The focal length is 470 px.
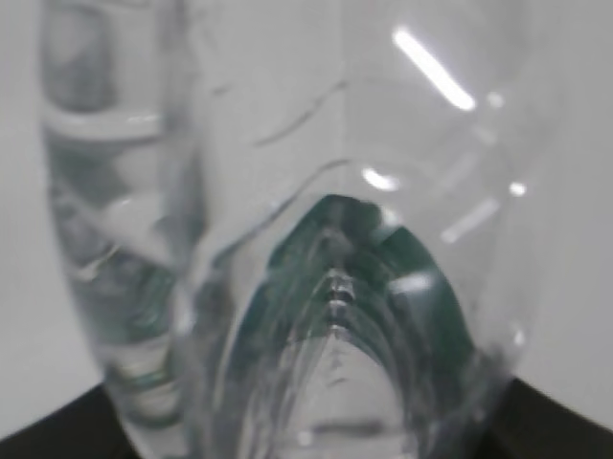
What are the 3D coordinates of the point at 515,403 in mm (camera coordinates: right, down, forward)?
(32, 29, 73)

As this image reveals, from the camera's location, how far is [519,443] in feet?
0.199

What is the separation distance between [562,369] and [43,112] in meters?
0.314

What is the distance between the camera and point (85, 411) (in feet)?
0.231

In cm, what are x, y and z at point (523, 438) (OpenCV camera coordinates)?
(2.8, 3.0, 6.2)

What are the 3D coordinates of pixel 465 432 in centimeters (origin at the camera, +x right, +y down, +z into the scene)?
(2.4, 3.4, 7.3)

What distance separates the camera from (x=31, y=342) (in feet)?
0.932

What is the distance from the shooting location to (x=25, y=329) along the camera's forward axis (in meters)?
0.279

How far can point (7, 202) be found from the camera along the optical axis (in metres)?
0.255

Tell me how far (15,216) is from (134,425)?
23.8 cm

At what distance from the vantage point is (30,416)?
0.290 metres

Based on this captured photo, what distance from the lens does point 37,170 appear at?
273 mm

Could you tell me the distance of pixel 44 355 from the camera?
0.975ft

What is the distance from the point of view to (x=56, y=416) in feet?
0.229

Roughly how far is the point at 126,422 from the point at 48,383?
0.285m

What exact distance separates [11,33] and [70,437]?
0.817 ft
